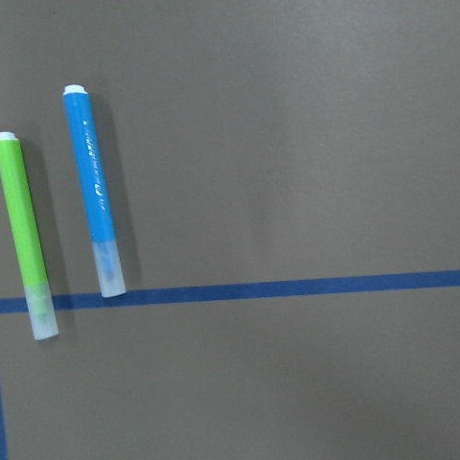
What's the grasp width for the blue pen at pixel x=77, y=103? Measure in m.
approx. 0.014 m

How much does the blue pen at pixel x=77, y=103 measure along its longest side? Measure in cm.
approx. 13.3 cm

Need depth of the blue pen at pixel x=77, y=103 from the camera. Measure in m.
approx. 0.268 m

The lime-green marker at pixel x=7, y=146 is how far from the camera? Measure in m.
approx. 0.275 m

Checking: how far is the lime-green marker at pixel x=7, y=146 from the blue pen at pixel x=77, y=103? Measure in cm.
approx. 5.3 cm

